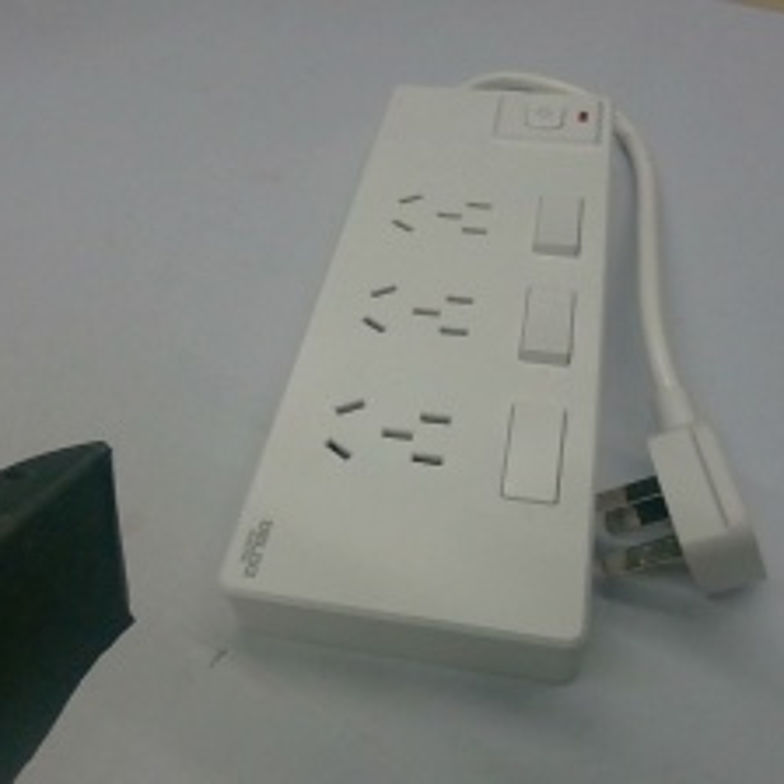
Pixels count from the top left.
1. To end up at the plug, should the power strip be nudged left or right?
right
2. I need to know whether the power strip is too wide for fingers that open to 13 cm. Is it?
no
